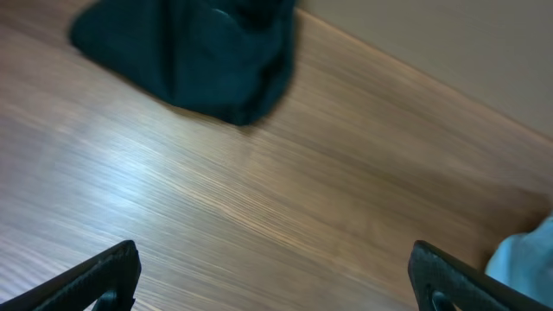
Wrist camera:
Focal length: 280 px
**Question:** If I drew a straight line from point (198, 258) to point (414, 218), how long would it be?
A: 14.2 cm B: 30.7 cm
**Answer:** B

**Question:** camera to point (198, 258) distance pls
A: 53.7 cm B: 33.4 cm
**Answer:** B

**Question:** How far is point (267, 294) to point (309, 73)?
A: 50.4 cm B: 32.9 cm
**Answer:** B

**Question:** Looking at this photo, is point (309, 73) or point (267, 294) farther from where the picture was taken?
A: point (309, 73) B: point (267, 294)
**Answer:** A

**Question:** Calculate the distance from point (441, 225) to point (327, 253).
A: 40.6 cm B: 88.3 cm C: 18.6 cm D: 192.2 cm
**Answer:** C

